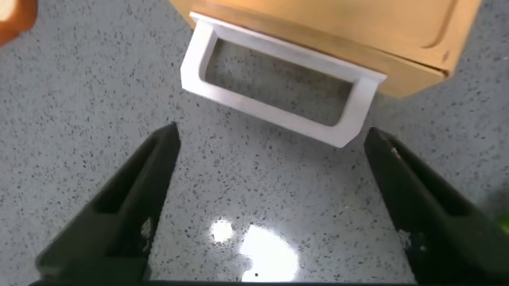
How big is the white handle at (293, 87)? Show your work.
Real size ≈ 14.5 cm
Edges: (187, 51), (367, 112)
Apparent size = √((367 − 187)² + (112 − 51)²) = 190 px
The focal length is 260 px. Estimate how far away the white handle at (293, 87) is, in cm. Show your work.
Distance from the camera = focal length × real size / apparent size = 260 × 14.5 / 190 = 19.8 cm
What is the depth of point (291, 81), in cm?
23.6
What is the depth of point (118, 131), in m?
0.26
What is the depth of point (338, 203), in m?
0.23
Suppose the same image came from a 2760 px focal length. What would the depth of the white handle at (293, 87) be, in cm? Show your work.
Distance from the camera = focal length × real size / apparent size = 2760 × 14.5 / 190 = 210.6 cm
